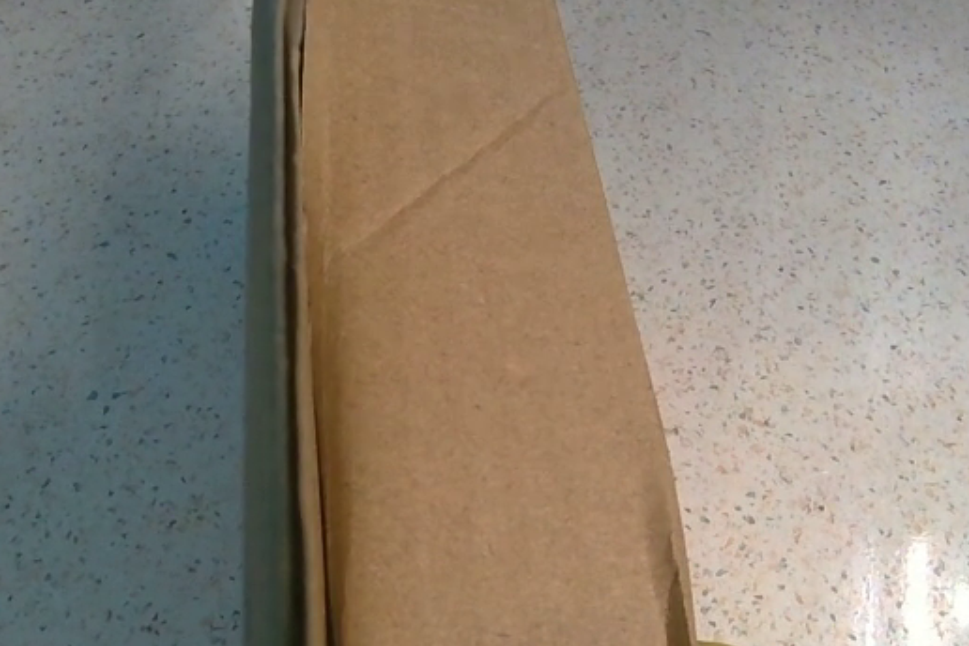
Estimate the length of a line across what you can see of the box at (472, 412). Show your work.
True span ~ 5.0 cm
Endpoints: (248, 412), (656, 412)
Apparent span = 656 - 248 = 408 px
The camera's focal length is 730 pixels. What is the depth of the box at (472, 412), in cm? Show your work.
Distance from the camera = focal length * true span / apparent span = 730 * 5.0 / 408 = 8.9 cm
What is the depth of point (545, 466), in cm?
8.8
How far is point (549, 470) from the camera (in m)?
0.09
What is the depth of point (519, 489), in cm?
8.6
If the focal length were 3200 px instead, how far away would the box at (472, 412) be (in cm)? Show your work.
Distance from the camera = focal length * true span / apparent span = 3200 * 5.0 / 408 = 39.2 cm
